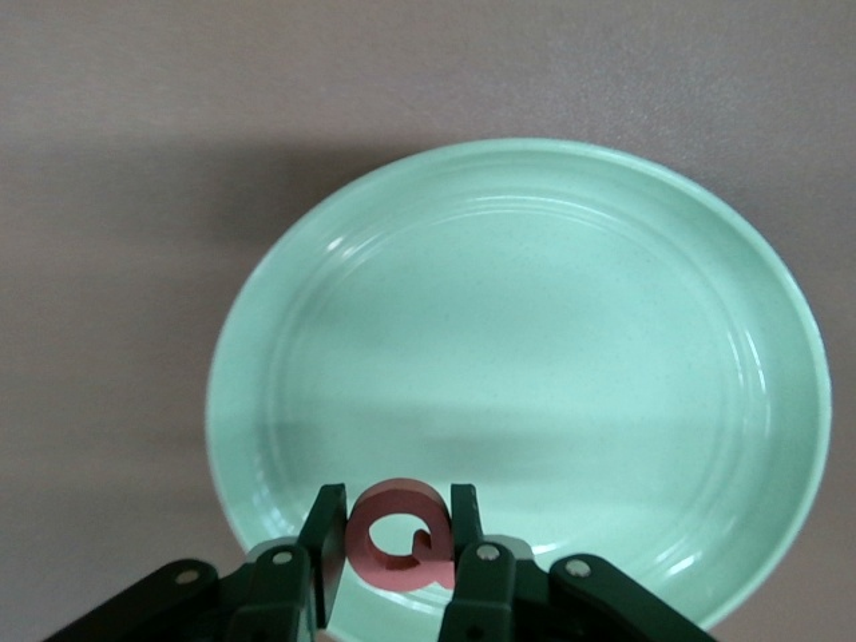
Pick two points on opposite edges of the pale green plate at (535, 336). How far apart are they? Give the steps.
Actual span ≈ 18.4 cm
Opposite edges: (229, 314), (829, 417)
Span in the image = √((829 − 229)² + (417 − 314)²) = 609 px
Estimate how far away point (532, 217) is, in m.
0.163
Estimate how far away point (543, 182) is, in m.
0.154
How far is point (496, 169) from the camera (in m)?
0.149
